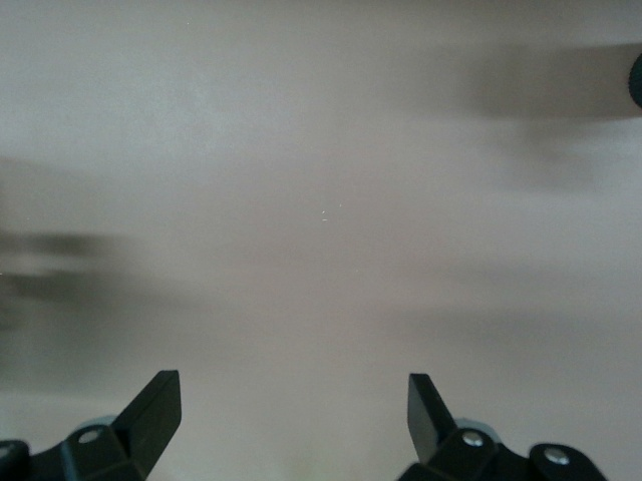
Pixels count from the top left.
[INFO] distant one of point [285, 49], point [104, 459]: point [285, 49]
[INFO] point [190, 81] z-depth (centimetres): 56.4
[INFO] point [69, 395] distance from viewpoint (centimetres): 67.1
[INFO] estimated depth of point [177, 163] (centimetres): 58.7
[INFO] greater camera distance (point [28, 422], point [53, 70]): point [28, 422]
